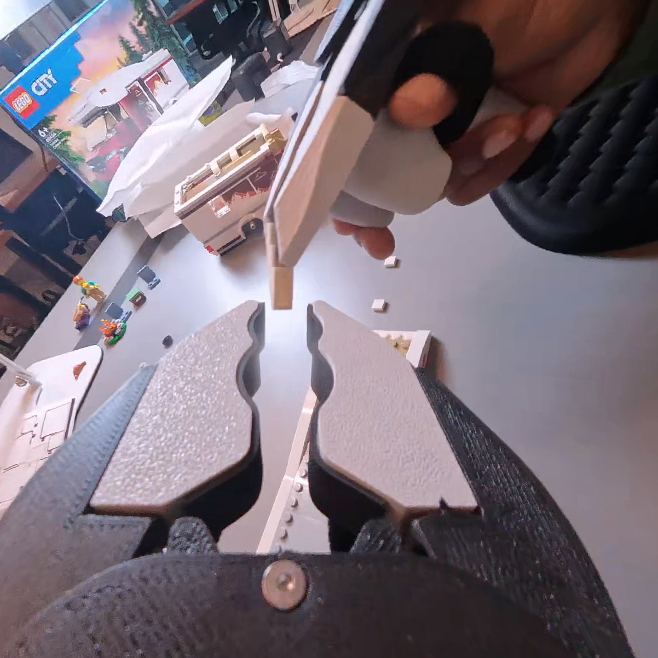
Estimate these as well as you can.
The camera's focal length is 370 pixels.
From the viewpoint of this photo, pixel (253, 22) is 315.6 cm away.
Of pixel (89, 383) and the toy box near (94, 80), the one farther from the camera is the toy box near (94, 80).
As the crow flies, pixel (181, 133) to the toy box near (94, 80) is 20.6 cm.
From pixel (89, 383) to pixel (253, 22) it is 391.0 cm.
The actual distance between pixel (218, 45) and pixel (515, 85) is close to 398.3 cm.
Along the camera's viewing axis, pixel (135, 503) is 6.0 cm out.
The nearer to the camera, of pixel (181, 133) and pixel (515, 85), is pixel (515, 85).
